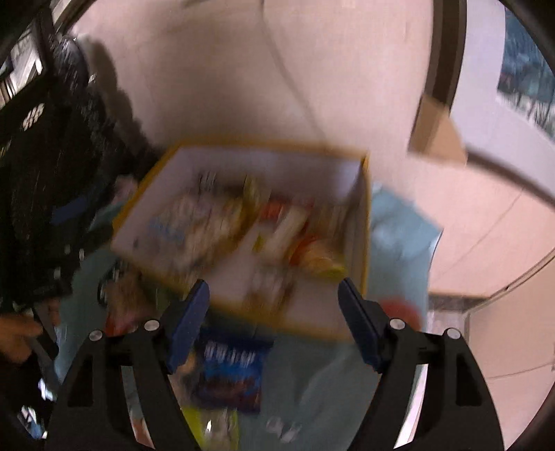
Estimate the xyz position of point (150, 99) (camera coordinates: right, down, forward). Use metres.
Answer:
(-0.262, -0.267, 0.333)

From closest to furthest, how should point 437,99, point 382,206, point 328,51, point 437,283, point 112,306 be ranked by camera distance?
point 437,99
point 328,51
point 112,306
point 382,206
point 437,283

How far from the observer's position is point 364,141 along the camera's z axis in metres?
0.313

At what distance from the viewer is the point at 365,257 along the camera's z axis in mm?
180

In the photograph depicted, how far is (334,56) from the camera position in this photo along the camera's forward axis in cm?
21.1

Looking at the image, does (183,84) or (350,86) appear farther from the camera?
(183,84)

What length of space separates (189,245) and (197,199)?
0.279 ft

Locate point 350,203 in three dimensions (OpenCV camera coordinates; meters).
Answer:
(0.122, -0.038, 0.331)

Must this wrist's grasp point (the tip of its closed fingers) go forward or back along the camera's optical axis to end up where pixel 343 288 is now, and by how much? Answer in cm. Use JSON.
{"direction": "back", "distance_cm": 3.0}

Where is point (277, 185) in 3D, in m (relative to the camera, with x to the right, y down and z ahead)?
(0.004, -0.071, 0.364)

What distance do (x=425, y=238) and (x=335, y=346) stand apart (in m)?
0.228

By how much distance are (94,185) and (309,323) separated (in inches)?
21.98

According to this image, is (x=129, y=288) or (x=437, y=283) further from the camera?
(x=437, y=283)

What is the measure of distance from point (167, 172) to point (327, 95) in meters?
0.293

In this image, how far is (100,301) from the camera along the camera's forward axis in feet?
0.973

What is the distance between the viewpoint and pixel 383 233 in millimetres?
310

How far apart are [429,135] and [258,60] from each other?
26.2 centimetres

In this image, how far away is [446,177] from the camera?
297mm

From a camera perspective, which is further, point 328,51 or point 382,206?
point 382,206

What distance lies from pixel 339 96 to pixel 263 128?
0.148 meters

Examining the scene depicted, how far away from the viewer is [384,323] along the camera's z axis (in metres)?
0.071

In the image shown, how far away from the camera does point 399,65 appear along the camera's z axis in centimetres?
18.5

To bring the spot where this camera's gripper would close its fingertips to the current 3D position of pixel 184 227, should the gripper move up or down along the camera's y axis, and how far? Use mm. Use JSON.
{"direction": "up", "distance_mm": 35}

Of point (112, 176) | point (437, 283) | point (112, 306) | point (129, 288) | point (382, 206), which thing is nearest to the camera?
point (112, 306)

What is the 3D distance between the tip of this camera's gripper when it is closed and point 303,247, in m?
0.146

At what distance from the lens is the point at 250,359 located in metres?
0.215

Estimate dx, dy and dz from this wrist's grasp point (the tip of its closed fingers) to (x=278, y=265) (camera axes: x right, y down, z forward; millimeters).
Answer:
(3, 19, 173)
